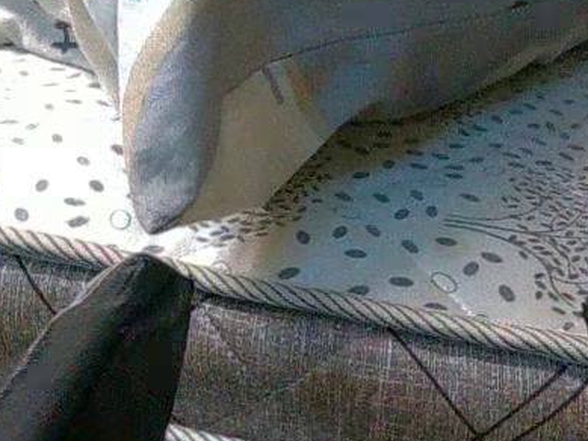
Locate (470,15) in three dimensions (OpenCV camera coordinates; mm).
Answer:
(68, -79, 239)

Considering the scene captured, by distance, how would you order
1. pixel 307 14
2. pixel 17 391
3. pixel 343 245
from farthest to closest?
pixel 343 245, pixel 307 14, pixel 17 391

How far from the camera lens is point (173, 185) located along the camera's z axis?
16.7cm

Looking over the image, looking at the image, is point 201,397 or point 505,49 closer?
point 201,397

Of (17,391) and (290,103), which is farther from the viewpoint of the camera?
(290,103)

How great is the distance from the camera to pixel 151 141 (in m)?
0.166

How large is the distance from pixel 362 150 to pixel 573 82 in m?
0.152

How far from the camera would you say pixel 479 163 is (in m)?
0.282

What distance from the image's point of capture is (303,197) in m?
0.260

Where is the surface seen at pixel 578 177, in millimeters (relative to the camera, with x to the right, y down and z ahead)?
(130, -20, 275)

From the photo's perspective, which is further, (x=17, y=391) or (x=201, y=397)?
(x=201, y=397)

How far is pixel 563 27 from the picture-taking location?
31.1 cm

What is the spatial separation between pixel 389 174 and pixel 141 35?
13.7 centimetres

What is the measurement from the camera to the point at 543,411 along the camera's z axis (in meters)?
0.196

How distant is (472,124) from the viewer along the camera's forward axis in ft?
1.022

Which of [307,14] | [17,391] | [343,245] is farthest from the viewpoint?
[343,245]

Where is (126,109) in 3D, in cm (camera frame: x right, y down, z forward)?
(-4.5, -2.9, 17.0)

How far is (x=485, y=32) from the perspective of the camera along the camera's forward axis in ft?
0.835

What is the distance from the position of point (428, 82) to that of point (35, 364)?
22.2 centimetres

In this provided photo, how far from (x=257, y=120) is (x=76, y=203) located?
9.1 cm

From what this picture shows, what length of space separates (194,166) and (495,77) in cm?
19.2

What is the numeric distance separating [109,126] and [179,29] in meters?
0.140

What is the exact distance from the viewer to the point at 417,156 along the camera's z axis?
0.935 ft
